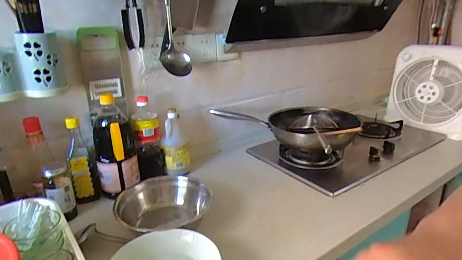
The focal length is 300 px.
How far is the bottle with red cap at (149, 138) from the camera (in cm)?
90.7
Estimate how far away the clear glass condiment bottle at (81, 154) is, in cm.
81.7
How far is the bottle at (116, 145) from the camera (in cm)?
83.5
